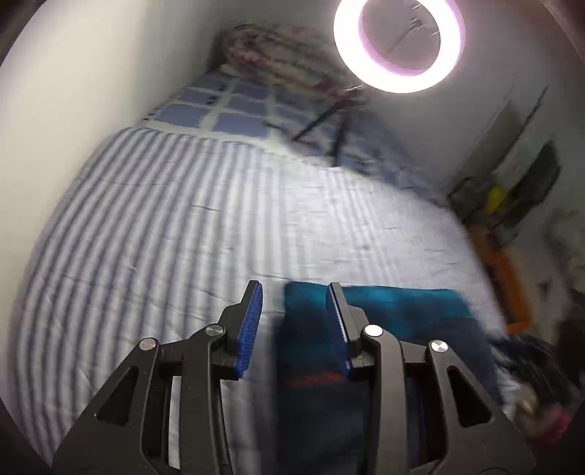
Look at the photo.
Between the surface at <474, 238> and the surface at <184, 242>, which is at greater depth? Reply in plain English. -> The farther one is the surface at <474, 238>.
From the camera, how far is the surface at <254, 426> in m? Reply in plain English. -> It's roughly 0.151 meters from the lens.
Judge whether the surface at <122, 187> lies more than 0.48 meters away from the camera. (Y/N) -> N
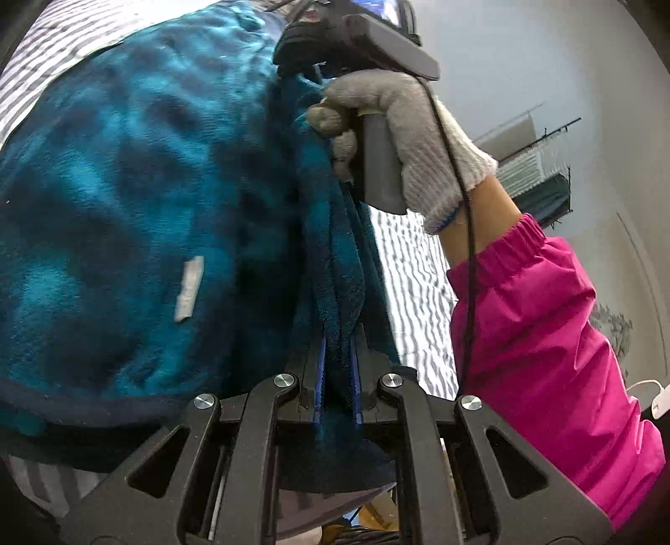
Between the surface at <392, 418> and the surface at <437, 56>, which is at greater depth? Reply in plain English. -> The farther one is the surface at <437, 56>.
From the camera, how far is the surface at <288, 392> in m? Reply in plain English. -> It's roughly 0.076 meters from the lens.
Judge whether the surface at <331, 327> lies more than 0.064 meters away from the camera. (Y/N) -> Y
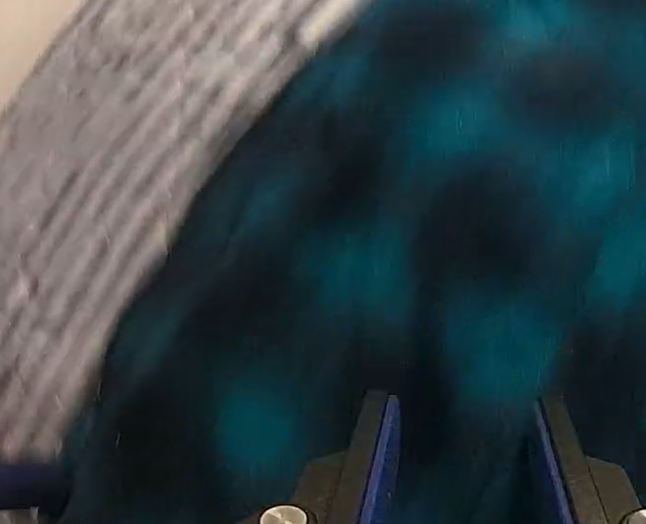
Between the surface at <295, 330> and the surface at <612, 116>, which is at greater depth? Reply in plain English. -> The farther one is the surface at <295, 330>.
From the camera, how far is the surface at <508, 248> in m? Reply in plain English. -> It's roughly 0.140 meters from the lens.
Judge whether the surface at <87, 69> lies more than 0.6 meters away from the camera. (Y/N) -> N
